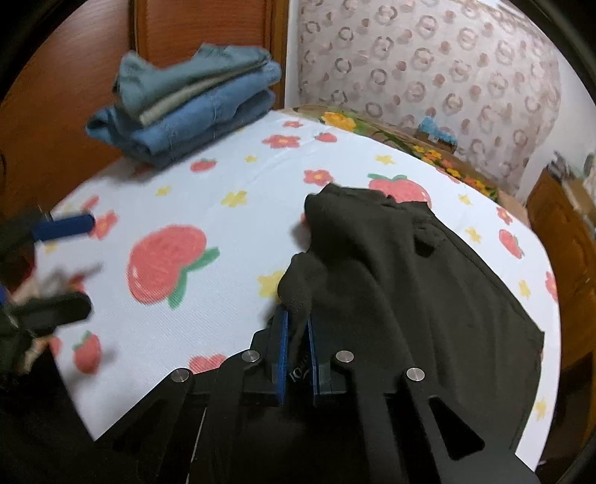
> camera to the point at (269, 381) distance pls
7.2 cm
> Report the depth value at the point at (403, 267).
18.0 cm
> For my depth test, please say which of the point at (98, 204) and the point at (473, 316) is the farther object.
the point at (98, 204)
